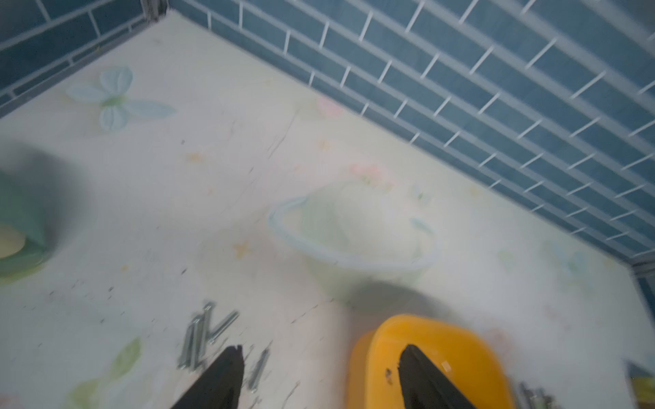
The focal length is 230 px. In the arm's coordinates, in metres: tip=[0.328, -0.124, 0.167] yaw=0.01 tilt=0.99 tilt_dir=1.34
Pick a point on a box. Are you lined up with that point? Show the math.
Box: at (442, 339)
Where the gripper would land, going straight down: (265, 347)
Gap right in the image: about 0.189 m
Gap up in the image: about 0.005 m
Image right, in the arm's axes = (cos(yaw), sin(yaw)) = (cos(0.01), sin(0.01)) = (1.000, 0.010)
Image up, in the arm's axes = (-sin(yaw), cos(yaw)) = (-0.010, 1.000)
Move = gap right * image right + gap up * image up = 0.189 * (1.000, 0.010) + 0.005 * (-0.010, 1.000) = (0.189, 0.007) m
New position = tip + move = (0.328, -0.124) + (0.189, 0.007) = (0.517, -0.117) m
Length of the move = sqrt(0.189^2 + 0.007^2) = 0.189 m
Lined up (within 0.02 m)? 0.189 >= 0.02, so no
